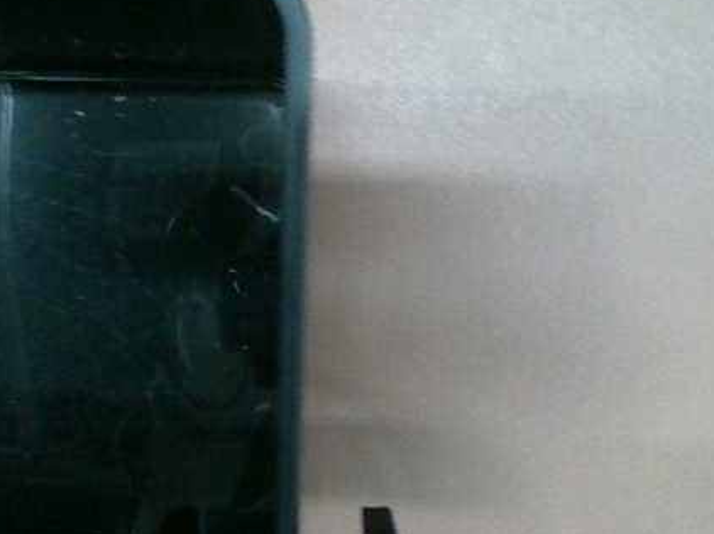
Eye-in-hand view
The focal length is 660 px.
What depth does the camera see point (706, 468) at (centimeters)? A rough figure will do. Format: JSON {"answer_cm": 21}
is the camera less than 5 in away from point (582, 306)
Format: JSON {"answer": false}
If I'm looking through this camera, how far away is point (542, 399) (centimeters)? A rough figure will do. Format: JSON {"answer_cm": 21}
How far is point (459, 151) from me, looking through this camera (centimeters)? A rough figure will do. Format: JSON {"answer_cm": 19}
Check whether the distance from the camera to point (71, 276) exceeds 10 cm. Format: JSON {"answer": true}
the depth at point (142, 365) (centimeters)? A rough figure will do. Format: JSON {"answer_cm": 20}
